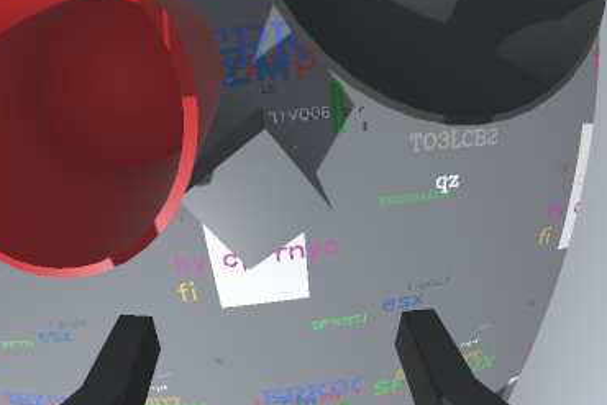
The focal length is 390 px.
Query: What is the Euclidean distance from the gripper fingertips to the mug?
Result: 0.130 m
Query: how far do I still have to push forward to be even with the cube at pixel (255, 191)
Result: 0.043 m
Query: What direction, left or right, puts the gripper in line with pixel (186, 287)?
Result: left
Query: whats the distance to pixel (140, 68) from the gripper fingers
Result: 0.114 m
